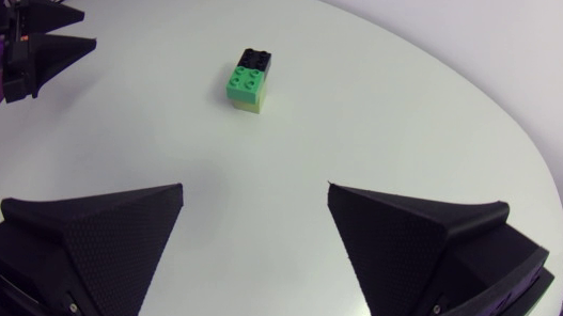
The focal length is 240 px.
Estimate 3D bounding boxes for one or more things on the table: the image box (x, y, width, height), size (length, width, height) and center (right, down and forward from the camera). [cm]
1. toy building block: [226, 66, 38, 39]; [3.4, 3.1, 5.8]; [-3.8, -6.7, 26.2] cm

